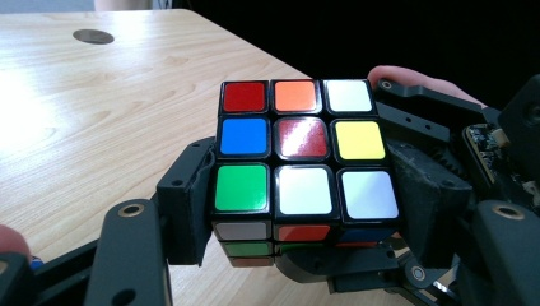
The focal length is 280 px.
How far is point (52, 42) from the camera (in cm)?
34.5
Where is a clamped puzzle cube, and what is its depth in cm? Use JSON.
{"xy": [302, 184], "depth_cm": 8.3}
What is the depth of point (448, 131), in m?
0.135
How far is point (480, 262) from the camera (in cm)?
5.6
